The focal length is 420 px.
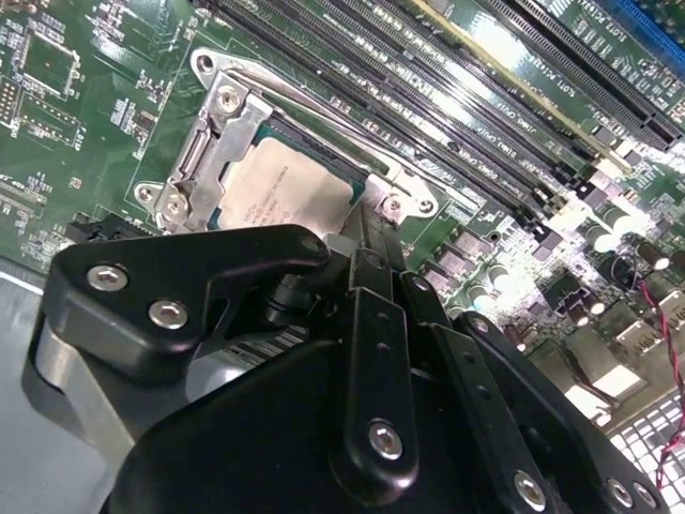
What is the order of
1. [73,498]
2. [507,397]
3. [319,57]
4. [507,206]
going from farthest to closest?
[73,498]
[507,206]
[319,57]
[507,397]

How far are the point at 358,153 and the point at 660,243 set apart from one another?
132mm

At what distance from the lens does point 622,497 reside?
0.252 ft

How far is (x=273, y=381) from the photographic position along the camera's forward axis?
73mm

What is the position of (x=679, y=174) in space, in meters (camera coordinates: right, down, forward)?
(0.129, -0.031, 0.159)

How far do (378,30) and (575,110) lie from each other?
0.245 ft

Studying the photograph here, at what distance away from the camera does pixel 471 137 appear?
0.15 m

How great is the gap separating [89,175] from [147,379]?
5.00 inches

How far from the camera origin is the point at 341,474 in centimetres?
6.0

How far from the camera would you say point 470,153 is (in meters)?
0.15

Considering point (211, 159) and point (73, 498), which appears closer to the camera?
point (211, 159)

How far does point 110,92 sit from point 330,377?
132 millimetres

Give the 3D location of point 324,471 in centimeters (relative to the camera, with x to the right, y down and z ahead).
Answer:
(-0.2, 3.2, 6.2)

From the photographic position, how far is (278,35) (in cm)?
13.7

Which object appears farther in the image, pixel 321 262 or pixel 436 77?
pixel 436 77

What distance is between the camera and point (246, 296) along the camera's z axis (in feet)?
0.35

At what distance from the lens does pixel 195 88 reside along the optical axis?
0.483 feet

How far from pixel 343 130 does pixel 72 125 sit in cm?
10.0

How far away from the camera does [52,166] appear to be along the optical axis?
16.2 cm

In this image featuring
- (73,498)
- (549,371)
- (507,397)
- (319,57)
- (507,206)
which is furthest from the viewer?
(73,498)

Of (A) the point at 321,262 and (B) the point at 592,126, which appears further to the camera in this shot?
(B) the point at 592,126

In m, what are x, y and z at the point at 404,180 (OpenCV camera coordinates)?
(0.024, -0.028, 0.160)

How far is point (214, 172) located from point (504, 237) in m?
0.12
